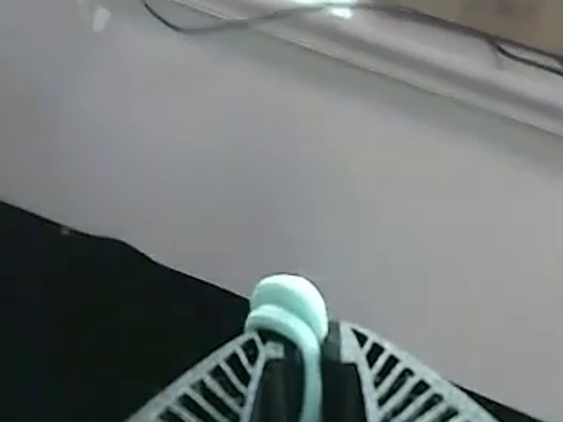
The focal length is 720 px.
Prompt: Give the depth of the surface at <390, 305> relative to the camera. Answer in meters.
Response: 0.536 m

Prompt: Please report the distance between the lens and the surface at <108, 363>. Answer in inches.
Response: 21.6 in

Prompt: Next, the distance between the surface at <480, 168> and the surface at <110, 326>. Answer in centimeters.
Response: 31.0 cm

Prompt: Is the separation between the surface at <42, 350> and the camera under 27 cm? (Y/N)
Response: N

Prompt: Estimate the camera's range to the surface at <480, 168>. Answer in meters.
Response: 0.441 m

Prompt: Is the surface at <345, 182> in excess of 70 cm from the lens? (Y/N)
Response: N

